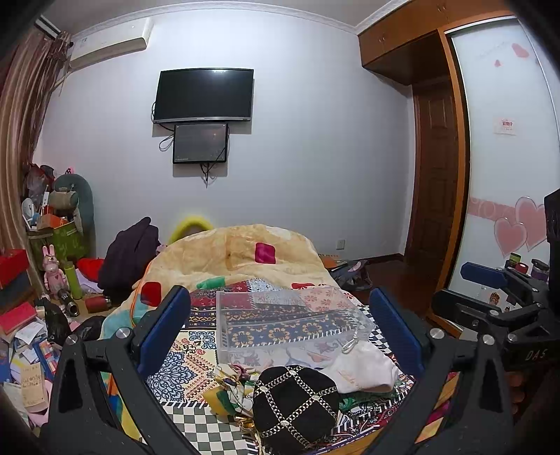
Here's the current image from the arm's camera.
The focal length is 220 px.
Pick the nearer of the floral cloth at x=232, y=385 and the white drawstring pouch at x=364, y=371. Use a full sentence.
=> Of the floral cloth at x=232, y=385 and the white drawstring pouch at x=364, y=371, nearest the camera position is the floral cloth.
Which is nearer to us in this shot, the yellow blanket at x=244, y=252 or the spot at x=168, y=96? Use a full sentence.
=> Looking at the yellow blanket at x=244, y=252 and the spot at x=168, y=96, the camera sits closer to the yellow blanket at x=244, y=252.
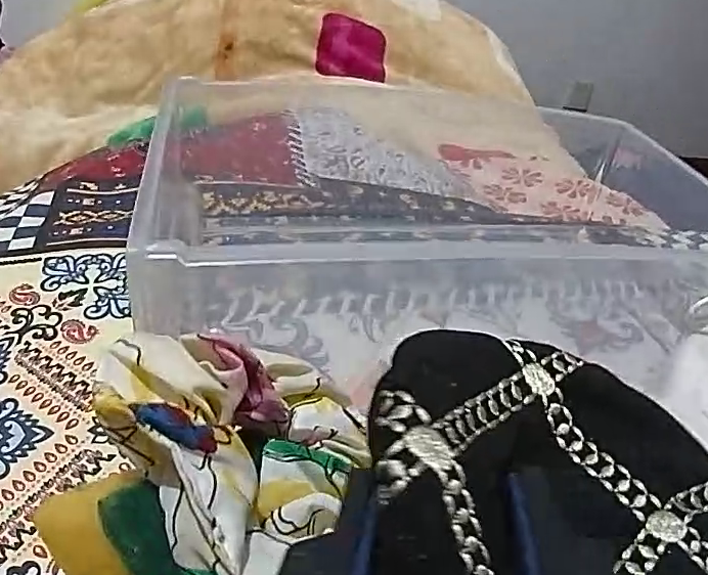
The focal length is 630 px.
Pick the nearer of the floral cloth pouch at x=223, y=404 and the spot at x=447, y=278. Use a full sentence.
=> Of the floral cloth pouch at x=223, y=404 and the spot at x=447, y=278, nearest the camera position is the floral cloth pouch at x=223, y=404.
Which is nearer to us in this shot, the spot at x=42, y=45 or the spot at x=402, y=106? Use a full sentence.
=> Looking at the spot at x=42, y=45 and the spot at x=402, y=106, the camera sits closer to the spot at x=402, y=106.
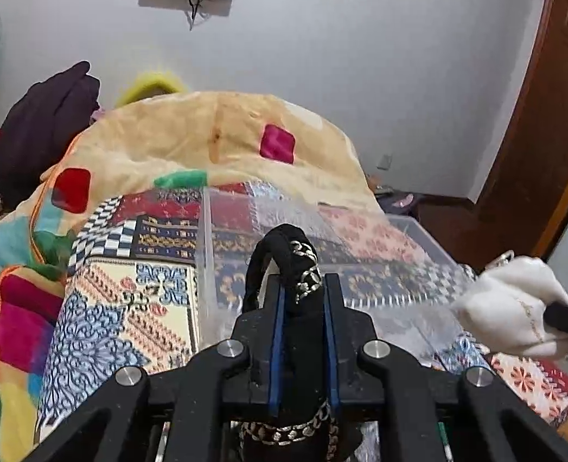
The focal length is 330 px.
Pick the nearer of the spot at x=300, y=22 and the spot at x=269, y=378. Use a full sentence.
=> Of the spot at x=300, y=22 and the spot at x=269, y=378, nearest the camera position is the spot at x=269, y=378.
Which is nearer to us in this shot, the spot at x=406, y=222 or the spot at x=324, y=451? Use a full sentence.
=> Looking at the spot at x=406, y=222 and the spot at x=324, y=451, the camera sits closer to the spot at x=324, y=451.
